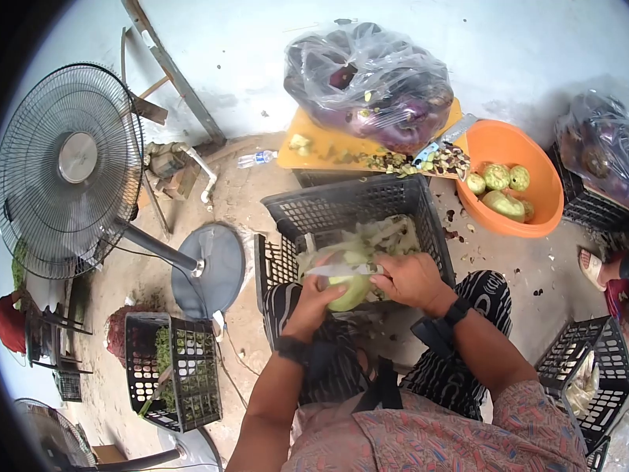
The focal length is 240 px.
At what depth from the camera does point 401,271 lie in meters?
0.347

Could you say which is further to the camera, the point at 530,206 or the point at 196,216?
the point at 196,216

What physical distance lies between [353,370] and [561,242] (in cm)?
103.0

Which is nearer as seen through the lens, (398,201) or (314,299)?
(314,299)

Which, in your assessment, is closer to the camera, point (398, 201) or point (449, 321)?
point (449, 321)

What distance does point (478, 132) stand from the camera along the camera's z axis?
0.789m

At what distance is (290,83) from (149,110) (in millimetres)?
836

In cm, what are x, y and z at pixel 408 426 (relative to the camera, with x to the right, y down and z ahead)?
(11.7, 25.7, 23.2)

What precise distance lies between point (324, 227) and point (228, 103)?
843mm

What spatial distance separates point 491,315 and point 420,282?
0.138 meters

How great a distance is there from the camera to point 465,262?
0.739 metres

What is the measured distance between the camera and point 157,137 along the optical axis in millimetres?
1342

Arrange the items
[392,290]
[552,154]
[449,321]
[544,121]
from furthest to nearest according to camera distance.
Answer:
[552,154]
[544,121]
[392,290]
[449,321]

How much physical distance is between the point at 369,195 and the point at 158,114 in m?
1.111

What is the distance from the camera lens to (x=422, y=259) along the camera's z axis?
348 millimetres

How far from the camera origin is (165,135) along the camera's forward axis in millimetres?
1315

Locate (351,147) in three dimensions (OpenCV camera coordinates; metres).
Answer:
(0.104, -0.266, 0.682)

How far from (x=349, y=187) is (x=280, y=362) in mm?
486

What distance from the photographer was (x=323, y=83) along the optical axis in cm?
45.5

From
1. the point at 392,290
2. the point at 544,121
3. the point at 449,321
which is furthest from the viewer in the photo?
the point at 544,121

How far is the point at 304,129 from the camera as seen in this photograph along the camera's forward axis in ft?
2.489

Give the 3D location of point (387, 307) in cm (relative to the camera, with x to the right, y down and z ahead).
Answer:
(23.3, 23.1, 73.6)

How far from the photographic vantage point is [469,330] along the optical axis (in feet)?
0.891
